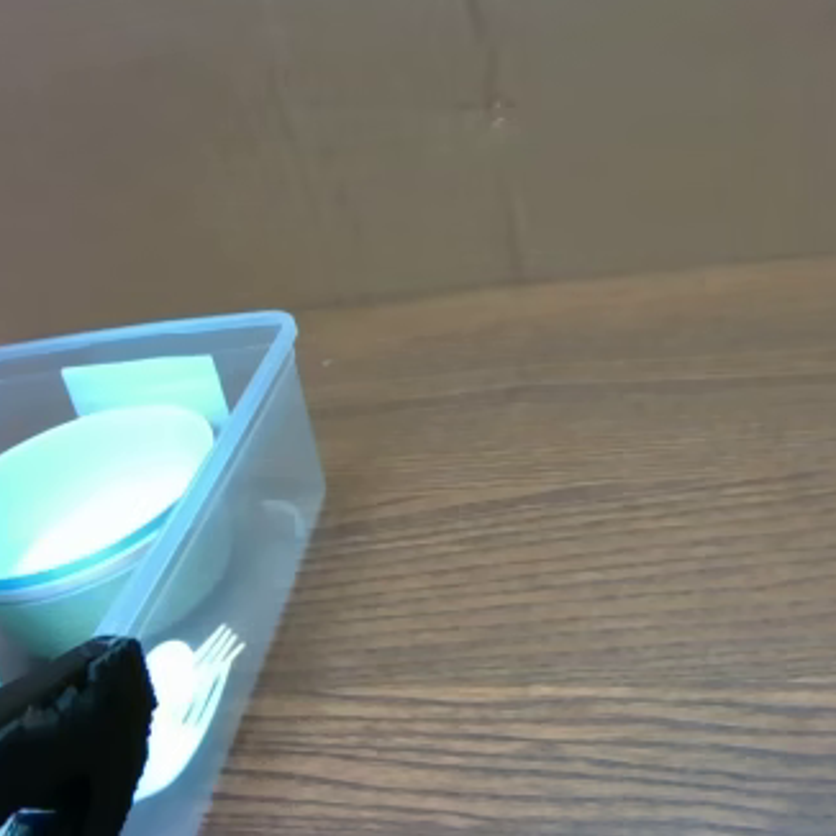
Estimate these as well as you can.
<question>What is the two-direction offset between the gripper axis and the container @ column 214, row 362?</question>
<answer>6.3 in left and 3.6 in down</answer>
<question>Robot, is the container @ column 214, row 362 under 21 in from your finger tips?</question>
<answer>yes</answer>
